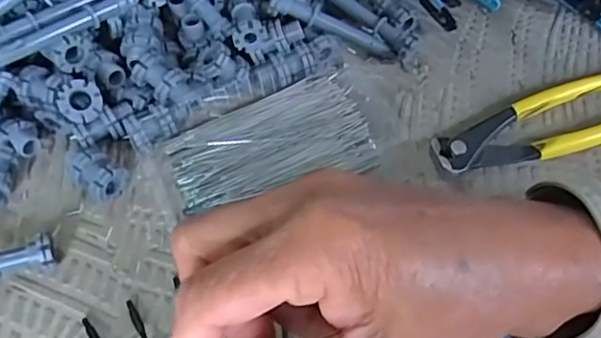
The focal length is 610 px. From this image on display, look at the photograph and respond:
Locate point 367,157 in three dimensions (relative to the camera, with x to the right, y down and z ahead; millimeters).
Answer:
(43, -8, 388)

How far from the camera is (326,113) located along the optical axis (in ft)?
1.322

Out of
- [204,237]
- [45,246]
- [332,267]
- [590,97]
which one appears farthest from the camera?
[590,97]

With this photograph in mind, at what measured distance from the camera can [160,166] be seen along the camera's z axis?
39.3 cm

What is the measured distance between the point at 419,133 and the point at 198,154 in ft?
0.468

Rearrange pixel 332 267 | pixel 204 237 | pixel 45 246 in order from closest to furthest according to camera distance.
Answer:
pixel 332 267
pixel 204 237
pixel 45 246

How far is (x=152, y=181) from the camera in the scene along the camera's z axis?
39.1cm

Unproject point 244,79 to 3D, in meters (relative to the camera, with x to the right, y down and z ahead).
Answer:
(-0.037, -0.059, 0.410)

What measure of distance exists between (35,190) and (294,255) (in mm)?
278

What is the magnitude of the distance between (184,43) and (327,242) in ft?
0.931

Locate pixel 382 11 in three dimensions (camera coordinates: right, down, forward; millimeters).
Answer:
(59, -112, 429)

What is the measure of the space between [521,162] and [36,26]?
31.1 centimetres

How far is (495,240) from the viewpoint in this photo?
0.187m

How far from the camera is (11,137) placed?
1.292 feet

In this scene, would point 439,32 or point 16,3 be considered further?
point 439,32

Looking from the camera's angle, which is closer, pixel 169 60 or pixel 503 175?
pixel 503 175

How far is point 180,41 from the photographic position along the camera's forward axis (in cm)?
42.0

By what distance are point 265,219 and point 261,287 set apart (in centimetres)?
2.6

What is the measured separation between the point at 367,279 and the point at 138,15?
0.297m

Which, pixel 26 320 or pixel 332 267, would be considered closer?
pixel 332 267

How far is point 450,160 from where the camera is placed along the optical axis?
1.213 feet

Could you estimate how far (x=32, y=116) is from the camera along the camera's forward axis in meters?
0.405

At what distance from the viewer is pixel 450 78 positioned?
16.42 inches
